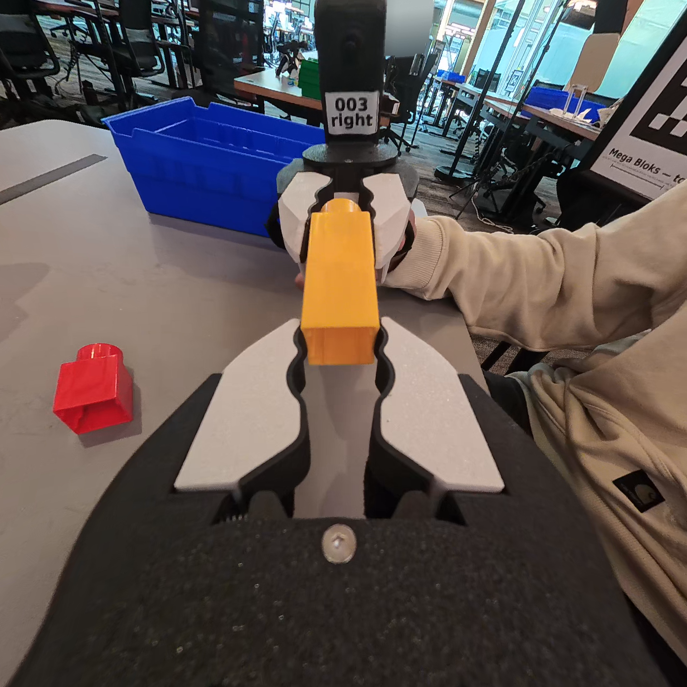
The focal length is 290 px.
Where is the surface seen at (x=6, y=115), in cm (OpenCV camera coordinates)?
(-240.1, -162.6, 205.4)

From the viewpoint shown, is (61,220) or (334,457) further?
(61,220)

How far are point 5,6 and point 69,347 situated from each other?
3.051 m

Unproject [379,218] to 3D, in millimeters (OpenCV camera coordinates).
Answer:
(20, -69, 159)

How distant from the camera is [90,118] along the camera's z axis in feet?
7.565

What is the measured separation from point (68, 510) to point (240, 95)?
9.331 feet

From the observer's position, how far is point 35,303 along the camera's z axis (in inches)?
10.20

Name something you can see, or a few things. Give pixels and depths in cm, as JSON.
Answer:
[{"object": "blue bin", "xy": [208, 178], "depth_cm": 35.0}, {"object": "red block", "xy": [92, 390], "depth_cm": 18.3}, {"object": "grey table", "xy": [186, 297], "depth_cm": 29.9}]

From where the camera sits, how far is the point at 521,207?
8.859ft

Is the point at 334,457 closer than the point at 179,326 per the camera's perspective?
Yes

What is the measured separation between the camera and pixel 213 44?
6.564 ft

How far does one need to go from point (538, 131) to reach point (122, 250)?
275.7cm

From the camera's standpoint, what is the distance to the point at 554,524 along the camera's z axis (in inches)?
2.18

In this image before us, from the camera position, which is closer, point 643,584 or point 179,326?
point 179,326

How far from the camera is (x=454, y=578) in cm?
4.5

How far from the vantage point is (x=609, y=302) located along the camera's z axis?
38.0cm

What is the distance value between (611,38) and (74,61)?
4517 mm

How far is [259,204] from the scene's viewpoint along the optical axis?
1.210ft
